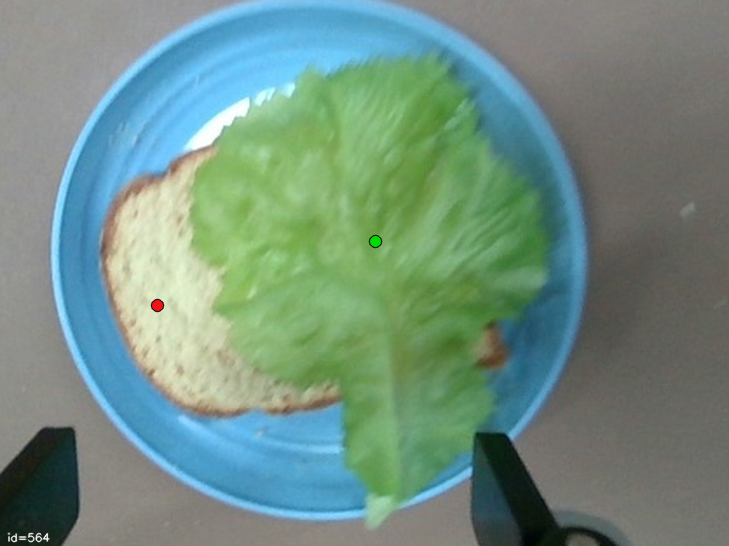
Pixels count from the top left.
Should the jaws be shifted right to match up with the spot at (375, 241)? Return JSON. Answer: {"result": true}
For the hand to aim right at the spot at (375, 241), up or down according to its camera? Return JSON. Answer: {"result": "up"}
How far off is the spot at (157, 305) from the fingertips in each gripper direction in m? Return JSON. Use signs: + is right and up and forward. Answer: {"right_m": -0.053, "up_m": 0.008, "forward_m": 0.098}
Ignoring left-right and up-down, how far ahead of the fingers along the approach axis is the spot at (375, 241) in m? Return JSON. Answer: {"result_m": 0.076}
